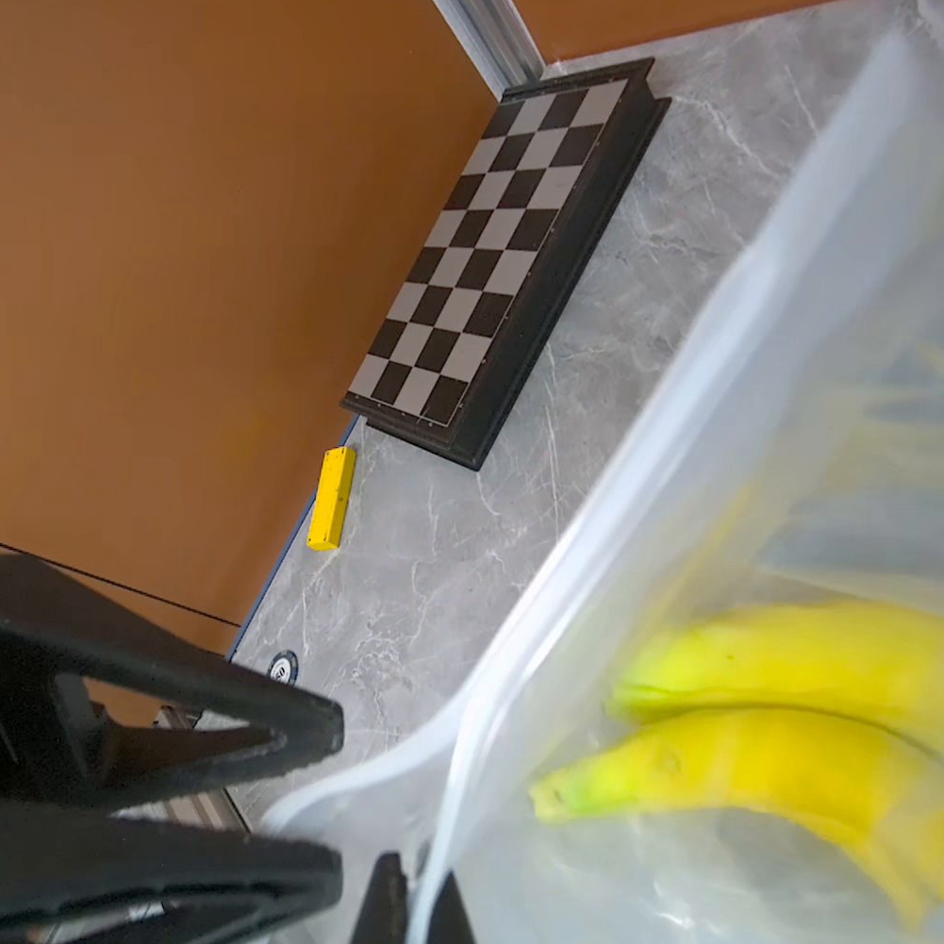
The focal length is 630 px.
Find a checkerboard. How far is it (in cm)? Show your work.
Location: (480, 297)
Edges: (407, 439), (599, 71)
Size in pixels = sqrt((599 - 407)^2 + (439 - 71)^2) = 415 px
True size: about 31.7 cm
Depth = focal length * true size / size in pixels = 630 * 31.7 / 415 = 48.1 cm
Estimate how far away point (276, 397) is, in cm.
62.9
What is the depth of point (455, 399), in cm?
48.5
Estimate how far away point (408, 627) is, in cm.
48.5
